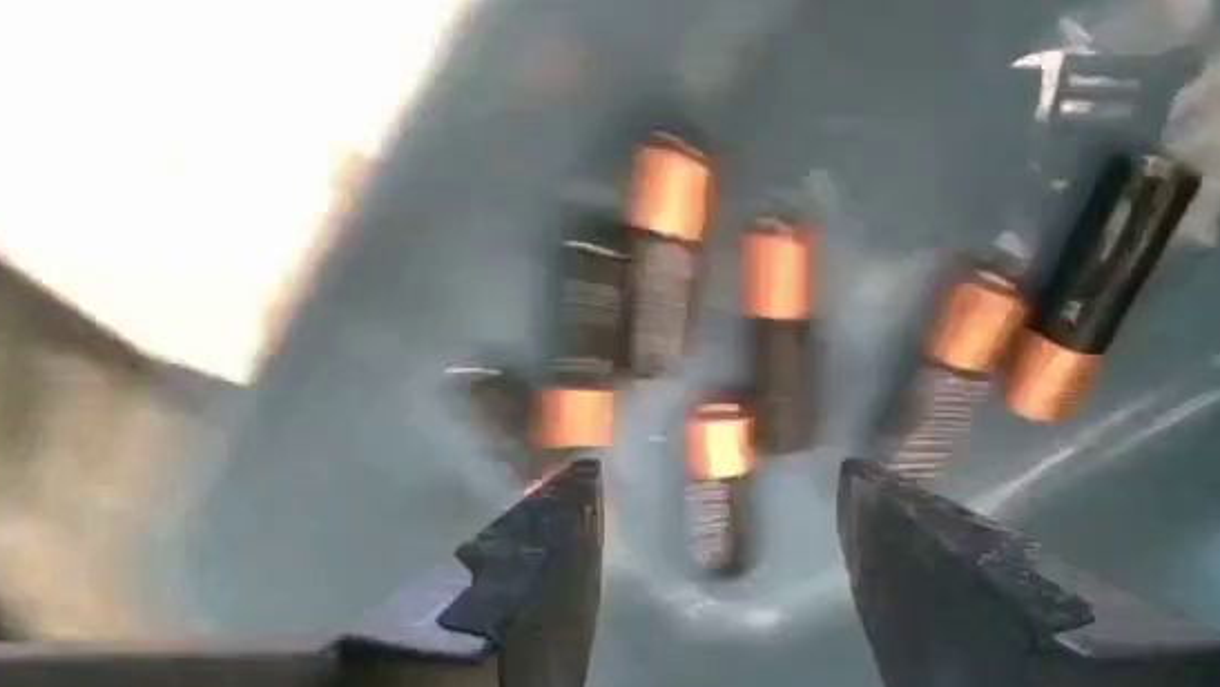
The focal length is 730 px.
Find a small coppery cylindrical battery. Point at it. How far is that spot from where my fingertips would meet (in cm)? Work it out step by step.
Where the fingertips would meet: at (732, 487), depth: about 10.9 cm
Small coppery cylindrical battery: at (1136, 206), depth: about 11.8 cm
Forward = object depth - fingertip depth = 11.8 - 10.9 = 0.9 cm
Right of the fingertips: about 6.7 cm
Down from the fingertips: about -4.4 cm
Straight-line distance = sqrt(forward^2 + right^2 + down^2) = sqrt(0.9^2 + 6.7^2 + (-4.4)^2) = 8.1 cm
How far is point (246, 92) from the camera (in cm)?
15.5
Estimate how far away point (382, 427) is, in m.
0.198
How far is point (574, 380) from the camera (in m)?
0.170
